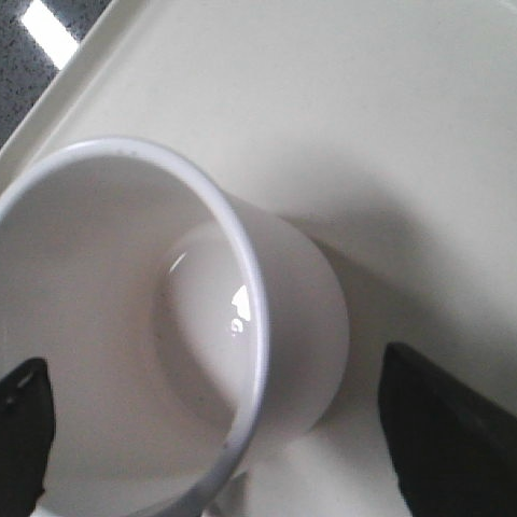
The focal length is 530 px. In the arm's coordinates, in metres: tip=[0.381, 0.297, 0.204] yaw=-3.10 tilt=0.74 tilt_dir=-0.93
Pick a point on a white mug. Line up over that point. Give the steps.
White mug: at (184, 315)
Where the gripper would land: (322, 382)
Offset right in the image ≈ -0.055 m
Offset up in the image ≈ 0.026 m
Image right, in the arm's axes = (cos(yaw), sin(yaw)) = (cos(-3.10), sin(-3.10)) = (-0.999, -0.042)
Image up, in the arm's axes = (-sin(yaw), cos(yaw)) = (0.042, -0.999)
Move = offset right × image right + offset up × image up = -0.055 × (-0.999, -0.042) + 0.026 × (0.042, -0.999) = (0.056, -0.024) m
Goal = tip + move = (0.381, 0.297) + (0.056, -0.024) = (0.437, 0.273) m
Distance to move = √(0.056² + (-0.024)²) = 0.061 m
Lined up already (within 0.02 m)? 0.061 ≥ 0.02, so no
